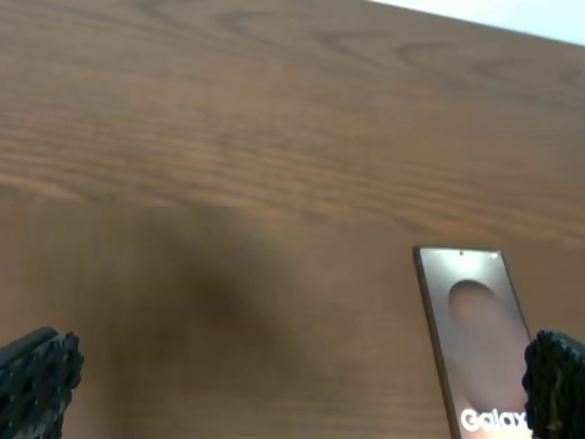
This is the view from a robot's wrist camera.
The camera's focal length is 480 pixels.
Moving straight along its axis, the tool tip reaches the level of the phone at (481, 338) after 7.7 inches.
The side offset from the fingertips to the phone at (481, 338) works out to 5.2 inches right.
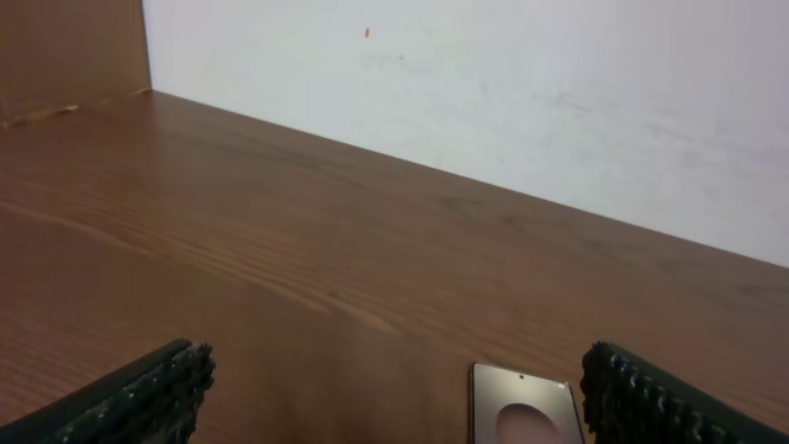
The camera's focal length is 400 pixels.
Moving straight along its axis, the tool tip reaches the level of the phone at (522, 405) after 4.9 inches.
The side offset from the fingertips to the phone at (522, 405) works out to 3.5 inches right.
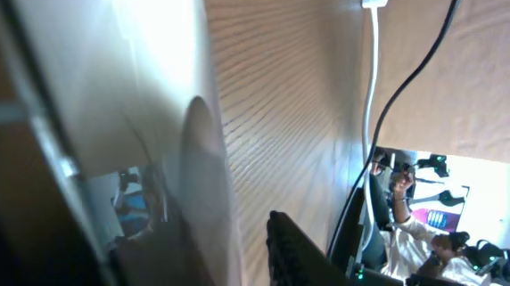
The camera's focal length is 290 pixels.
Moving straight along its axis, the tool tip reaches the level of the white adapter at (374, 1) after 12.7 inches.
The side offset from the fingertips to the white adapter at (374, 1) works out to 7.2 inches right.
